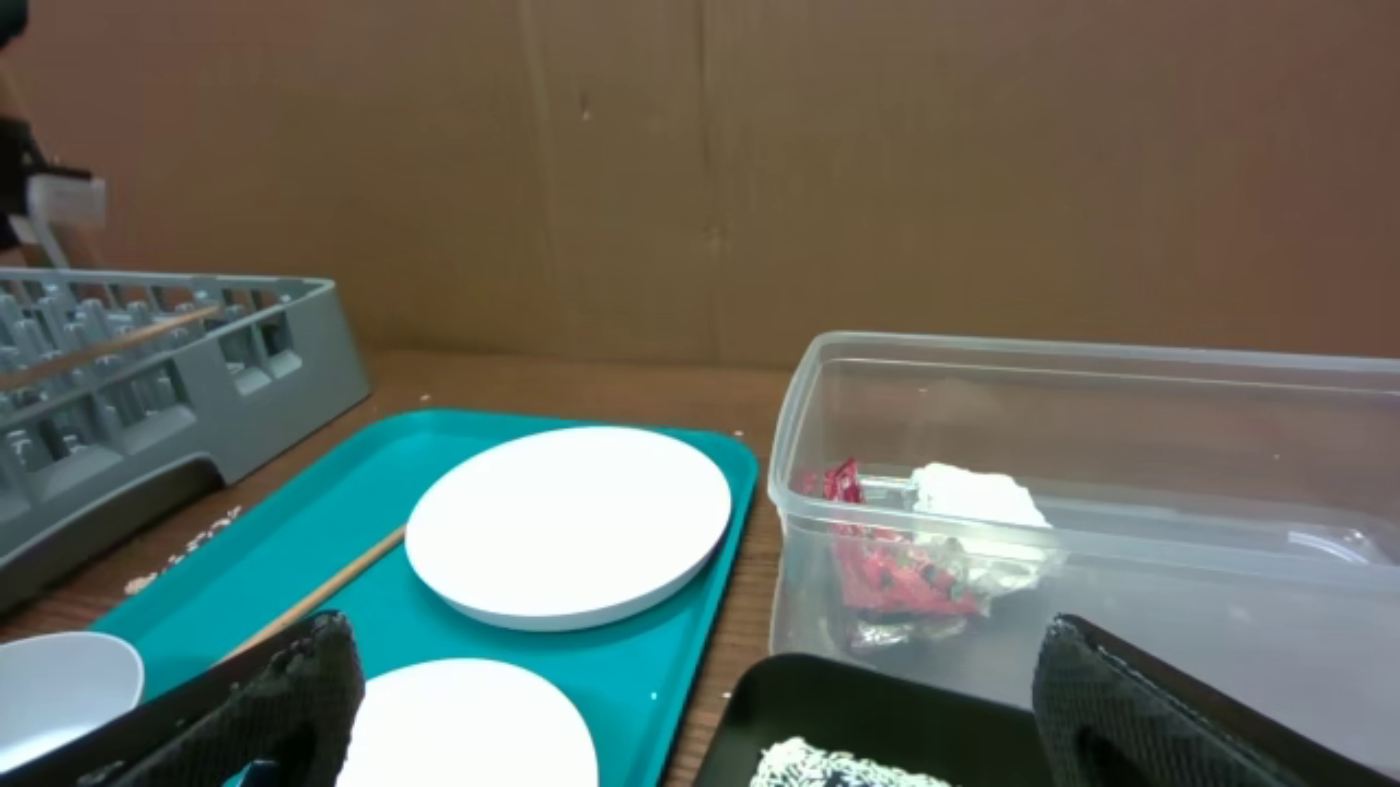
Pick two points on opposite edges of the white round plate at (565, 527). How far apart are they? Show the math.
True size ≈ 17.9 cm
Edges: (407, 556), (728, 502)
Apparent size = sqrt((728 - 407)^2 + (556 - 502)^2) = 326 px
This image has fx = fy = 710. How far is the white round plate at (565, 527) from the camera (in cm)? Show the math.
Depth = focal length * true size / apparent size = 710 * 17.9 / 326 = 39.0 cm
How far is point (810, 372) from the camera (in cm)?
37.4
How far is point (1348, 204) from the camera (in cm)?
47.1
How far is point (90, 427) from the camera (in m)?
0.419
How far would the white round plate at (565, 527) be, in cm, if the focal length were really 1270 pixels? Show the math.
Depth = focal length * true size / apparent size = 1270 * 17.9 / 326 = 69.7 cm
